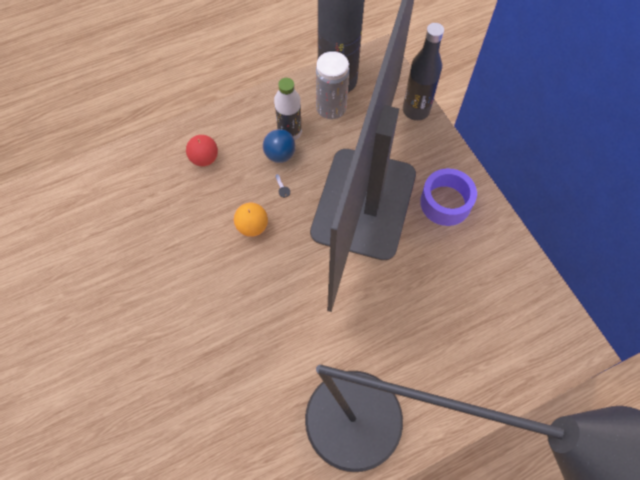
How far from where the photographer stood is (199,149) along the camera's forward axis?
3.856ft

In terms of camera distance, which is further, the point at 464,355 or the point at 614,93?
the point at 614,93

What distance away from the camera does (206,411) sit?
102.2cm

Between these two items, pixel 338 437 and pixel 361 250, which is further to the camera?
pixel 361 250

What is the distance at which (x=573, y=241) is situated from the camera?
1606 millimetres

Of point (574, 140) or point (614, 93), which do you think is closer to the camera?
point (614, 93)

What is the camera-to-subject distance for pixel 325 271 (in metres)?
1.130

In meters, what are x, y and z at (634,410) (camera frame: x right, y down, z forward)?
(0.355, 0.193, 0.683)

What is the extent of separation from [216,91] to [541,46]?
4.096 feet

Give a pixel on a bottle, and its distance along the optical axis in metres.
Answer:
[288,108], 1.153 metres

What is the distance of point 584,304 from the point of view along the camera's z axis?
1.683 m

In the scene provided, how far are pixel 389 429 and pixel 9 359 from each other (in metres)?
0.669

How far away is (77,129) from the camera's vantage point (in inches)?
86.04

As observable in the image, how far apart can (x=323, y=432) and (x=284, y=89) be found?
61.2 cm

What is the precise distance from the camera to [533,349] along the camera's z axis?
3.506ft

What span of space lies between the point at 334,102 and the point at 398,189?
218 millimetres

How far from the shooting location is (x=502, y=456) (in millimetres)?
1722

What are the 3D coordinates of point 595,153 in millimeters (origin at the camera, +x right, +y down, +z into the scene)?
(630, -198, 1382)
